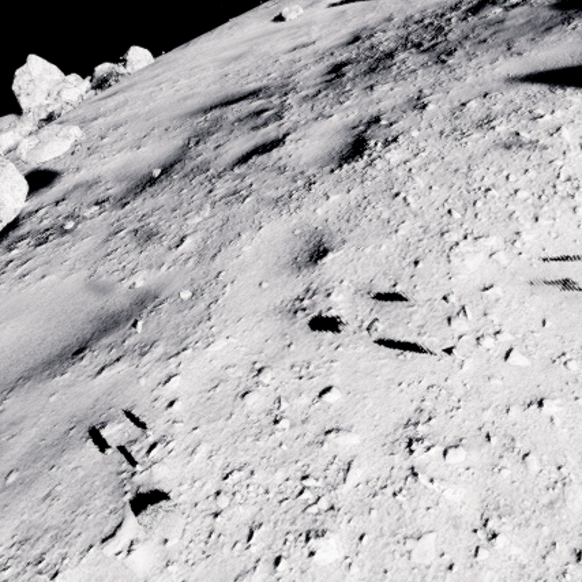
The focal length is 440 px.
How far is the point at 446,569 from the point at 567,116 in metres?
2.92

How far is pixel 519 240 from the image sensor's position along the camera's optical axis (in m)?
2.10

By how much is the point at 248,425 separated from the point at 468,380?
86cm

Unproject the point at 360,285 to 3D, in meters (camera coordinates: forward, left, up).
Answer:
(2.12, -0.35, 0.02)

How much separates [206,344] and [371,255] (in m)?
0.94

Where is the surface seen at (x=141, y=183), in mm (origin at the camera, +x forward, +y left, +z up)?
(4534, 1455, 1051)

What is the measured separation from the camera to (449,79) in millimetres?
4126

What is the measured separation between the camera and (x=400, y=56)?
529cm

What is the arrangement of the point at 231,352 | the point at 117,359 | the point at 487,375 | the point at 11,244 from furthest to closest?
the point at 11,244 > the point at 117,359 > the point at 231,352 > the point at 487,375

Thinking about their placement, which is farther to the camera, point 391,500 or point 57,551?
point 57,551

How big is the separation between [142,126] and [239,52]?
11.0 ft

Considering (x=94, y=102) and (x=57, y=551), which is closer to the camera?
(x=57, y=551)

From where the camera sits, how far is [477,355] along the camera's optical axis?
1.69 metres

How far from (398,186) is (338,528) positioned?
2086mm

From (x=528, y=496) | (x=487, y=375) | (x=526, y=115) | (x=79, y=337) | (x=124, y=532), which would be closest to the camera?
(x=528, y=496)

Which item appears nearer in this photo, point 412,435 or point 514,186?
point 412,435

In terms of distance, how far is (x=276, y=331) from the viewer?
2039 millimetres

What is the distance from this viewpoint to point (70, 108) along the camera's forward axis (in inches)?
448

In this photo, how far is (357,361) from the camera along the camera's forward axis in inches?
70.7

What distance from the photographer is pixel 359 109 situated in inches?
165

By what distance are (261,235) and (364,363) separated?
1.29 m

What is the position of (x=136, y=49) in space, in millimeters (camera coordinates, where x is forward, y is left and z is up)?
(9967, 3235, 5143)

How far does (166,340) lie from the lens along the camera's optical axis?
2238mm
